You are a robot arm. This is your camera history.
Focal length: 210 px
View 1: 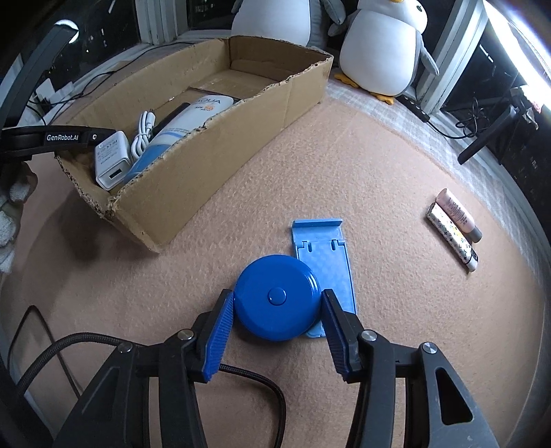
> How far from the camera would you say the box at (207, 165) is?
around 0.117 meters
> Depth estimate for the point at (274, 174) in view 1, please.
around 0.166 meters
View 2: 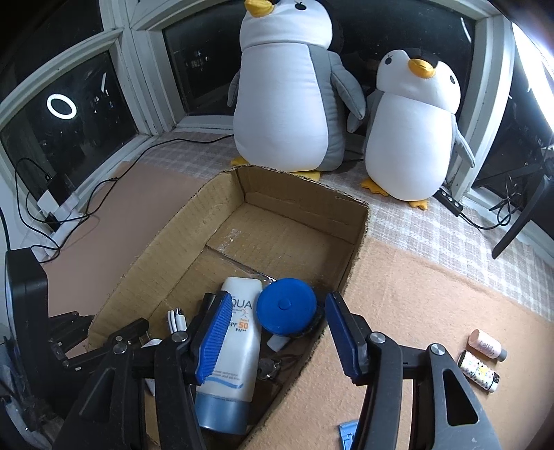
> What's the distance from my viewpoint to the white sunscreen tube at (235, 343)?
around 0.152 meters
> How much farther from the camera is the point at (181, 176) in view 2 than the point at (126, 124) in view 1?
0.178 meters
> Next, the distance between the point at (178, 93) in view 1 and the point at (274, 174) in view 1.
around 0.188 meters
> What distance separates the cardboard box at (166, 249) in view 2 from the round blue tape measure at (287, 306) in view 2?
around 0.132 meters
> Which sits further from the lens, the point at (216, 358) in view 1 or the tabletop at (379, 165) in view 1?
the tabletop at (379, 165) in view 1
